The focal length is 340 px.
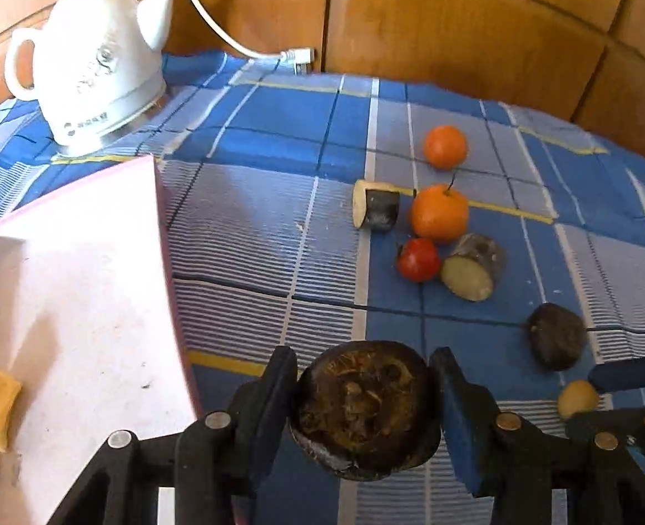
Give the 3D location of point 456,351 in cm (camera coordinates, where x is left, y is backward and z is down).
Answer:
(-7.4, -17.7, 5.0)

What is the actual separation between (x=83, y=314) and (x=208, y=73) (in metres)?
0.344

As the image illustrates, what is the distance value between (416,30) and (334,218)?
0.983ft

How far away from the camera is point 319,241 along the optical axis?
21.8 cm

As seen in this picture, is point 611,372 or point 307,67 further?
point 307,67

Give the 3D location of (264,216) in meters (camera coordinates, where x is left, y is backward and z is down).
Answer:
(0.039, -0.228, -0.031)

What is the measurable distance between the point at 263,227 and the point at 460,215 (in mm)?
128

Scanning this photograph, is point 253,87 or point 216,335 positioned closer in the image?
point 216,335

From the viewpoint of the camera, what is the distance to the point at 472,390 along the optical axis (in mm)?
81

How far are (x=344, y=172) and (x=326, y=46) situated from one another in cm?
24.3

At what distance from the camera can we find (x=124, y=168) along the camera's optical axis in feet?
0.692

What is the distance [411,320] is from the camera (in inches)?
7.42

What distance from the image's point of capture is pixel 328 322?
0.606 ft

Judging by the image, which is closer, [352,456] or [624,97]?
[352,456]

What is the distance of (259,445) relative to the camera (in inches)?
2.75

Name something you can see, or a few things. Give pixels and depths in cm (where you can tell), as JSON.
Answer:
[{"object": "dark brown round fruit", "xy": [364, 413], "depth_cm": 8.8}, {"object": "white kettle", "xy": [91, 60]}, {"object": "pink tray", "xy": [86, 276], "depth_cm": 18.8}, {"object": "red tomato", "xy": [418, 260], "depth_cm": 19.2}]

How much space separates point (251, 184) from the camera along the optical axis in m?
0.245

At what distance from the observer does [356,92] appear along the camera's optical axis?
13.66 inches
